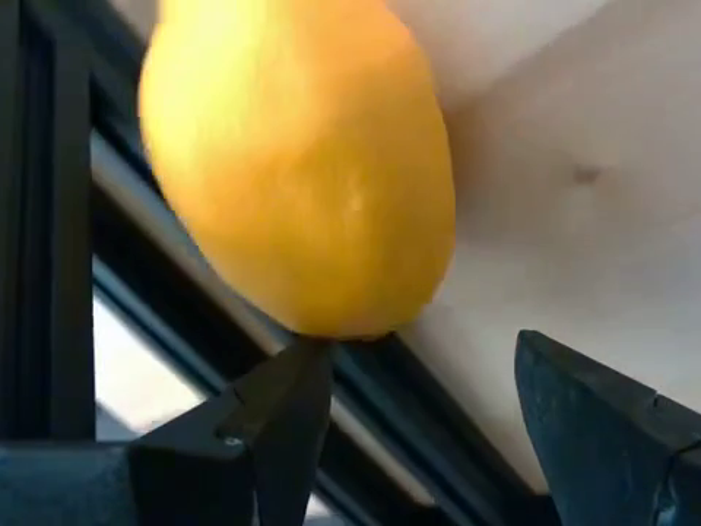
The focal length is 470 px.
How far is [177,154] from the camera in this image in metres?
0.088

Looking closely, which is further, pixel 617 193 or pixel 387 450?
pixel 387 450

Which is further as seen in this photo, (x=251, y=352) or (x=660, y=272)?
(x=251, y=352)

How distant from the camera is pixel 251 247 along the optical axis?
0.089 m

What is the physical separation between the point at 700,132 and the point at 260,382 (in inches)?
3.94

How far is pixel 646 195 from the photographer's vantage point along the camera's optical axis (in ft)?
0.349

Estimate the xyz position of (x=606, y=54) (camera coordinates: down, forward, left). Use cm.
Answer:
(-4.2, 9.3, -5.2)

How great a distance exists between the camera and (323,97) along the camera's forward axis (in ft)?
0.265

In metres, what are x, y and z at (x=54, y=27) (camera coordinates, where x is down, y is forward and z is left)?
(-0.053, 0.109, 0.067)

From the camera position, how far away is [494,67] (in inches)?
4.07

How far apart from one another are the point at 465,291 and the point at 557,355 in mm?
61

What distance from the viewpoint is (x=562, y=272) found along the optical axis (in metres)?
0.127

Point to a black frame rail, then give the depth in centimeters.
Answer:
(12, 221), 9.1 centimeters

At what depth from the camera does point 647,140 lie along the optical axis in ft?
0.327

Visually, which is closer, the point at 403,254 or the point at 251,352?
the point at 403,254

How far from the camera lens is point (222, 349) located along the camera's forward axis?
0.493ft

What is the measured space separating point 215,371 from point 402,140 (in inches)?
3.83

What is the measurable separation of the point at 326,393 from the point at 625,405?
0.191ft

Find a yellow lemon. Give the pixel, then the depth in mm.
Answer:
(297, 161), 83 mm
